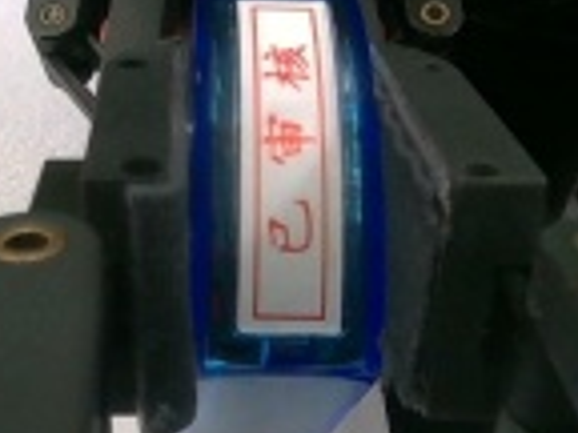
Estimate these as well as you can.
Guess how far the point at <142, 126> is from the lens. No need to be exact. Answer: 9 centimetres
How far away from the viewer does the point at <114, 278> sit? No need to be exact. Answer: 8 centimetres
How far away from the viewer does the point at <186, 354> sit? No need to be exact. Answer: 9 centimetres
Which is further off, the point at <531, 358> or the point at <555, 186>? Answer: The point at <555, 186>
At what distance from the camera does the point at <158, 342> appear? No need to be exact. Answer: 9 centimetres
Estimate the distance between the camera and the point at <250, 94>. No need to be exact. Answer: 9 centimetres
